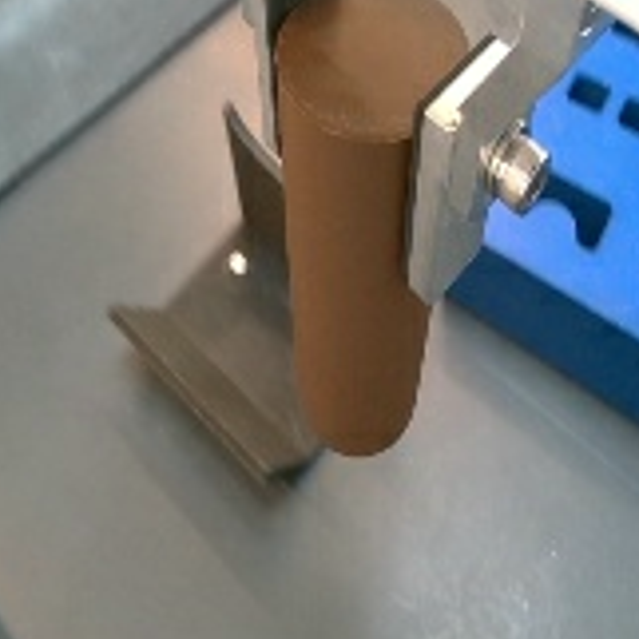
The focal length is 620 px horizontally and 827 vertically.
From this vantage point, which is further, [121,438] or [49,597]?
[121,438]

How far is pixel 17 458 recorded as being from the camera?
0.349m

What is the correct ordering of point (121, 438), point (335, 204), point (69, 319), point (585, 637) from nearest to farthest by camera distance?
1. point (335, 204)
2. point (585, 637)
3. point (121, 438)
4. point (69, 319)

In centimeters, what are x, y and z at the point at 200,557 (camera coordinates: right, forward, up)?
(-6.0, 31.8, -9.1)

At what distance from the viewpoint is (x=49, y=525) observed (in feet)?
1.085

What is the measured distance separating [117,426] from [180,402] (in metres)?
0.037

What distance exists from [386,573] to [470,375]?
0.100 m

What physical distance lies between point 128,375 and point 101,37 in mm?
223

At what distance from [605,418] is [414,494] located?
0.111 metres

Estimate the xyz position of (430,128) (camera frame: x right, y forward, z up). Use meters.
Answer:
(0.019, 0.107, 0.025)

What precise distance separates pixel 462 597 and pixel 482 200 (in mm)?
223

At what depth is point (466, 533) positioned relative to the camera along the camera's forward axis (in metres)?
0.313

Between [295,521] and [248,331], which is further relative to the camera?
[248,331]

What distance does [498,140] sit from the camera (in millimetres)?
108

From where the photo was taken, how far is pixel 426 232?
0.121 m

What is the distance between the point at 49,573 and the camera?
32.0 centimetres

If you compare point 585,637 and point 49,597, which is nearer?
point 585,637

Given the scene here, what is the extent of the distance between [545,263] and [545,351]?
0.045 metres

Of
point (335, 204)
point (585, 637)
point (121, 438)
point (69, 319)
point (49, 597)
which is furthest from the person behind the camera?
point (69, 319)

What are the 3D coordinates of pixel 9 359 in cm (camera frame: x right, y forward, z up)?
(-18.8, 38.0, -1.8)

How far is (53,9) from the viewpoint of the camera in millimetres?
461

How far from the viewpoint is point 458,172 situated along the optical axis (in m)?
0.109

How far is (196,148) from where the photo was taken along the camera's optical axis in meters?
0.451
